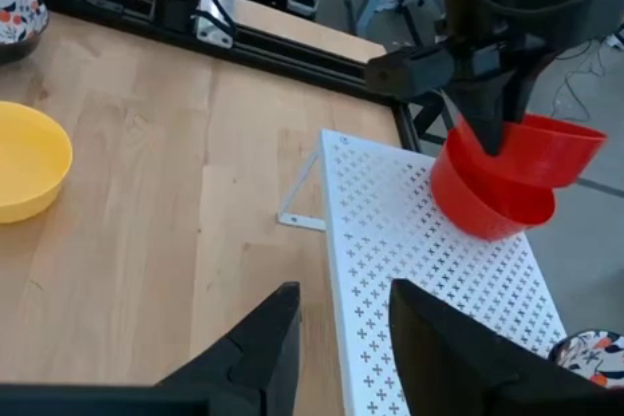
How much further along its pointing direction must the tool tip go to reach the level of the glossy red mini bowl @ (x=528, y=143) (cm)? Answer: 23.0 cm from the fingertips.
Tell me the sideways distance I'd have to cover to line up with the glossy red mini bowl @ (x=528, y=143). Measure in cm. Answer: It's 16.1 cm right.
